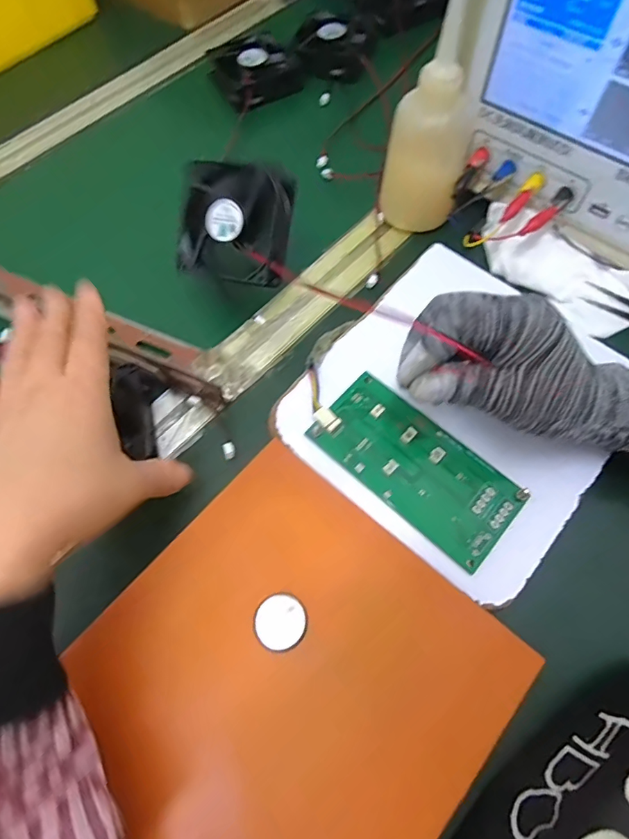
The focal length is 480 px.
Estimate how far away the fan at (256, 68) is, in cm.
51.3
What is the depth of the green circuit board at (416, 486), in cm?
30.9
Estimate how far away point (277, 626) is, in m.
0.266
